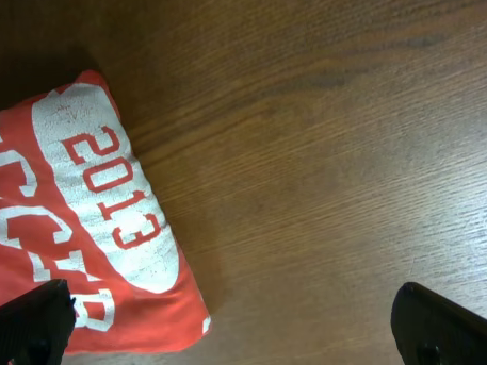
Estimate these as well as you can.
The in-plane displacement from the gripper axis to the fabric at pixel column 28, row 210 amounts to 124 millimeters left and 36 millimeters down.
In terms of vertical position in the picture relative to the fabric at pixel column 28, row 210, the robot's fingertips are further down.
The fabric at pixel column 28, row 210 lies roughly 168 millimeters from the fingertips.
